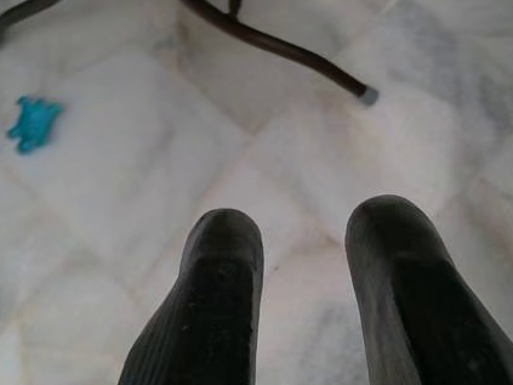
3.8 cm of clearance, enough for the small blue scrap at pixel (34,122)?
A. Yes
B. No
B
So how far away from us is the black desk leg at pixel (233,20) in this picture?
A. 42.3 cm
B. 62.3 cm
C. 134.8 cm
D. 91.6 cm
B
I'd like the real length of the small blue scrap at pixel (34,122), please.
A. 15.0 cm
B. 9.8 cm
B
